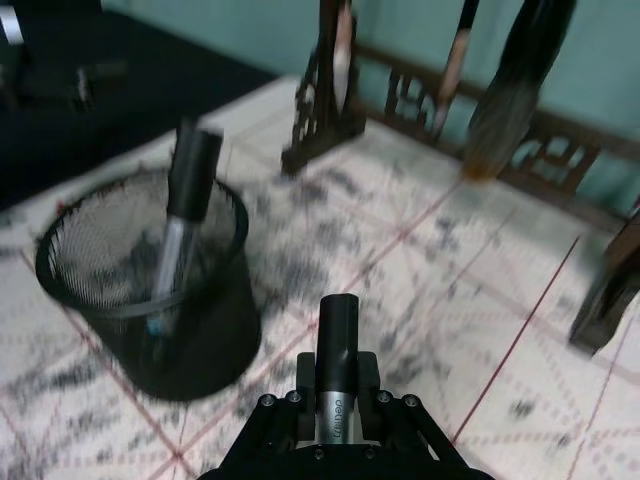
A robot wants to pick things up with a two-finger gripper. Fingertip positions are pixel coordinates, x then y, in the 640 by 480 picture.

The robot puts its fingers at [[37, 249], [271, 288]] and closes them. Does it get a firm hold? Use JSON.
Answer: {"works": false, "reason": "slips"}

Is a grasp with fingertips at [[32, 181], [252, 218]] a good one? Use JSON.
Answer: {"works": true}

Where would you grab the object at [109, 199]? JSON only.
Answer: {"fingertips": [[21, 193], [250, 223]]}

